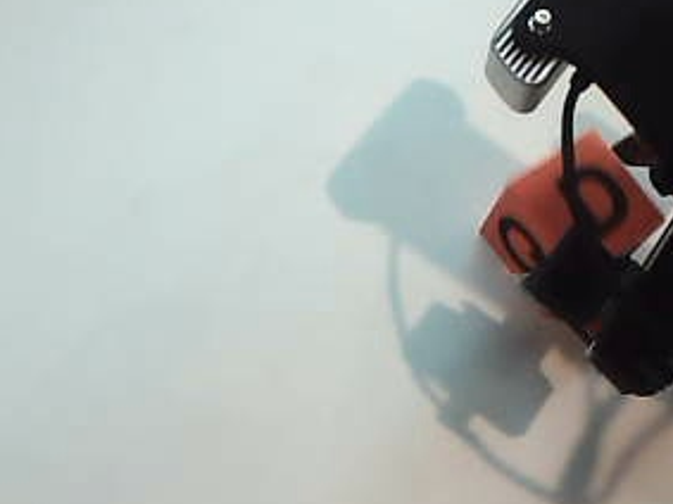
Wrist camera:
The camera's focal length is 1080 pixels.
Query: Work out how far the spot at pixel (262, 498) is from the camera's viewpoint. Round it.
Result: approximately 0.43 m
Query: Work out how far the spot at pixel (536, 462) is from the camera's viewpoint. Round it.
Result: approximately 0.45 m
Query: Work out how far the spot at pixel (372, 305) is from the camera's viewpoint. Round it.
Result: approximately 0.47 m
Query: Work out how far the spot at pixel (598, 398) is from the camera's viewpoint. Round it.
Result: approximately 0.47 m
